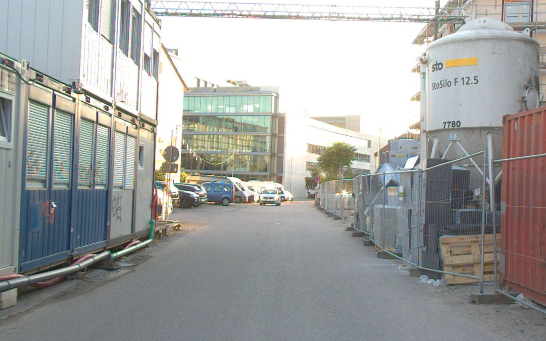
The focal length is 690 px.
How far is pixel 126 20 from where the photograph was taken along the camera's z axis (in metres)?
15.5

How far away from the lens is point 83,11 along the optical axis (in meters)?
12.8

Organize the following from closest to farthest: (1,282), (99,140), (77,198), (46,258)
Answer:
(1,282), (46,258), (77,198), (99,140)

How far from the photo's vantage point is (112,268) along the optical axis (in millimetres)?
14224

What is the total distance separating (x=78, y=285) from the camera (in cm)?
1158

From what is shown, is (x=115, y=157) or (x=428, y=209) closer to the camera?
(x=428, y=209)

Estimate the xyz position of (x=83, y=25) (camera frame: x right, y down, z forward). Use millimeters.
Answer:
(-3381, -2491, 12754)

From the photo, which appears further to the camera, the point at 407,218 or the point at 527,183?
the point at 407,218

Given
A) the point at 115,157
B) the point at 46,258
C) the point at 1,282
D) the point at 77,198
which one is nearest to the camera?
the point at 1,282

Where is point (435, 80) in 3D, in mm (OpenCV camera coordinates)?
(3490, -1836, 14677)

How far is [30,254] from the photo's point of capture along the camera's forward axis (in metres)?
10.2

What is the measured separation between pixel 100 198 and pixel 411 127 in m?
38.2

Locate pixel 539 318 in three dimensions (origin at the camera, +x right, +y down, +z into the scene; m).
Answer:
(3.40, 1.81, 8.62)

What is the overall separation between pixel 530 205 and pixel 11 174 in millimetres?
7050

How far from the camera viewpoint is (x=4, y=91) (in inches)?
359

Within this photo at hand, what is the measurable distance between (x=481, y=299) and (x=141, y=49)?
10104mm

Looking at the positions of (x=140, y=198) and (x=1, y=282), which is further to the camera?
(x=140, y=198)

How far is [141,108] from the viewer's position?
56.6 feet

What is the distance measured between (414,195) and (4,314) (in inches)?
315

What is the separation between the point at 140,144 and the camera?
1754cm

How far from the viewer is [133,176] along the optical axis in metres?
16.7

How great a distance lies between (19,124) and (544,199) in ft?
23.4

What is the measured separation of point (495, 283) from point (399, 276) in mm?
2715
